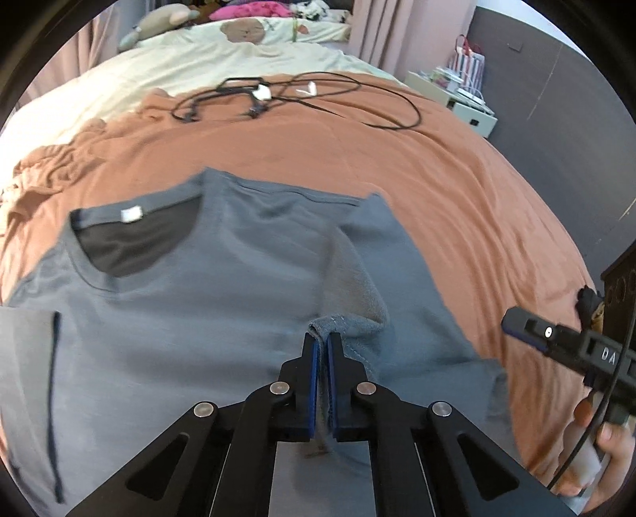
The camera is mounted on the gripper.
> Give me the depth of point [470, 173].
11.0 inches.
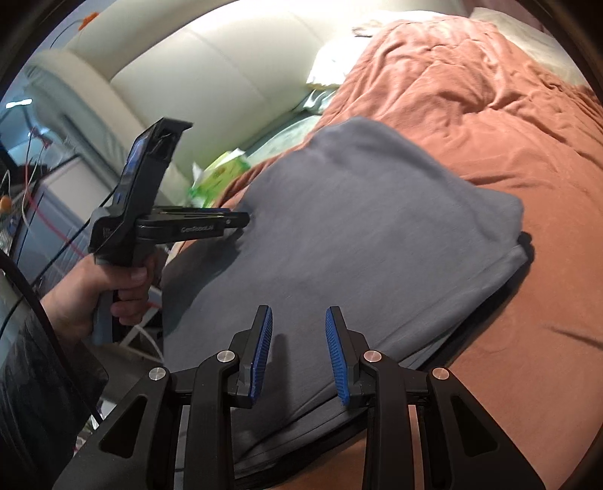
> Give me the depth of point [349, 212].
8.2 inches.
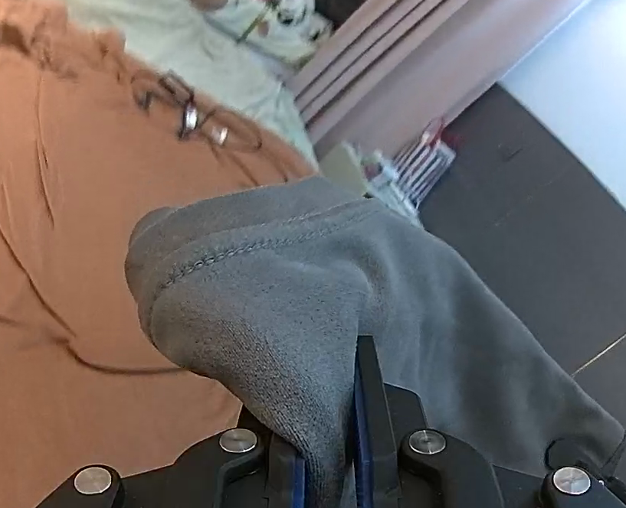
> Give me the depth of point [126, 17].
37.1 inches.
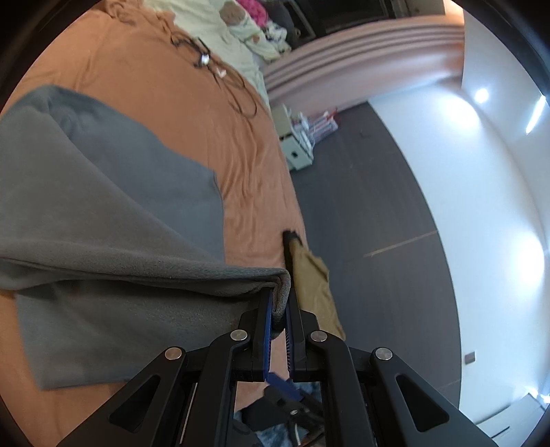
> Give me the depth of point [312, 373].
2.5 inches.
